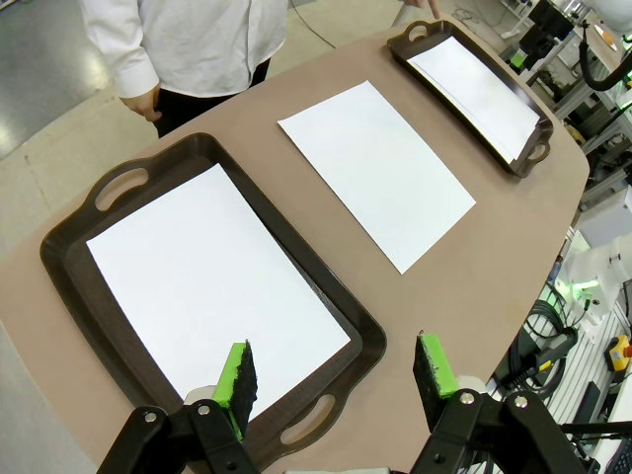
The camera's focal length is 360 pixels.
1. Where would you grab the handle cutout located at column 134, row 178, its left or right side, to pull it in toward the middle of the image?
right
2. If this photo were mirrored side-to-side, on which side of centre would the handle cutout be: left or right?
right
